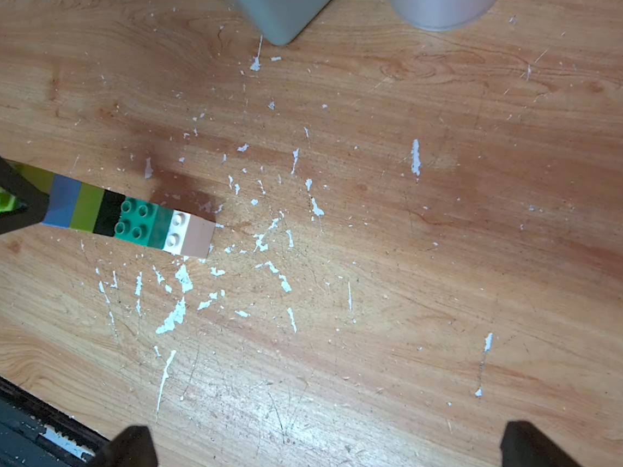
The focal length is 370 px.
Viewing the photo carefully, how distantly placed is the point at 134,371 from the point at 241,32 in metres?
0.31

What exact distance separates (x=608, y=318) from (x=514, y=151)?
12.5 centimetres

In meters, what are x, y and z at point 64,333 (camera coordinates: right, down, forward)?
(-0.239, 0.091, 0.367)

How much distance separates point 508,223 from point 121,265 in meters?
0.34

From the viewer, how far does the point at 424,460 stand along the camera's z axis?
25.8cm

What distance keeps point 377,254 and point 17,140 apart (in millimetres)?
423

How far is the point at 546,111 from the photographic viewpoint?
26.8 cm

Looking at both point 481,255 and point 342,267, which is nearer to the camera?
point 481,255

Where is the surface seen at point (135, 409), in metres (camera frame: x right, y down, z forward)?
(-0.155, 0.146, 0.332)

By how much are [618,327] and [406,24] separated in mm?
268

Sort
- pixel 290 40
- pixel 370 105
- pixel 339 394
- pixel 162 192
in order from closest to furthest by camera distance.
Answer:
pixel 339 394
pixel 370 105
pixel 290 40
pixel 162 192

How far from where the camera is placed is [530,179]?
0.870 feet

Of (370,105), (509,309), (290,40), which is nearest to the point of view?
(509,309)

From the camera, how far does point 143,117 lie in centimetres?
38.0

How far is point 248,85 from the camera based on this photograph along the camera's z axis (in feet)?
1.15

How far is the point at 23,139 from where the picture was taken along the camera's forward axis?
1.395 ft

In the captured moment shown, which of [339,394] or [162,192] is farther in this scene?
[162,192]

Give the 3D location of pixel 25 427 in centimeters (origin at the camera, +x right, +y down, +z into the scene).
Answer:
(-27.5, 17.5, 36.7)

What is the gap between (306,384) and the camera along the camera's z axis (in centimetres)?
29.1

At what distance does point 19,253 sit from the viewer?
1.315 ft

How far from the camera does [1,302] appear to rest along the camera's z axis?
1.303ft

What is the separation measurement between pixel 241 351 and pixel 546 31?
34.1 cm
